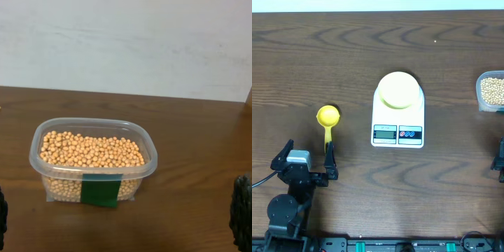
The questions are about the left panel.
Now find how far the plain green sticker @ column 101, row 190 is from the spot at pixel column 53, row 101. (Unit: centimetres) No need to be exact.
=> 33 cm.
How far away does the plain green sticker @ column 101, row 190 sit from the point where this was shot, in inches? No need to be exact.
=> 11 in.
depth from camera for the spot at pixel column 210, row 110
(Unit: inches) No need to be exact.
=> 25 in.
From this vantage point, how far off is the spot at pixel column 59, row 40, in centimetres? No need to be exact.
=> 53 cm.
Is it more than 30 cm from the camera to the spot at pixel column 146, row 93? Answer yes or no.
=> Yes.
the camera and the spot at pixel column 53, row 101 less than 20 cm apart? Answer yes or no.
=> No.
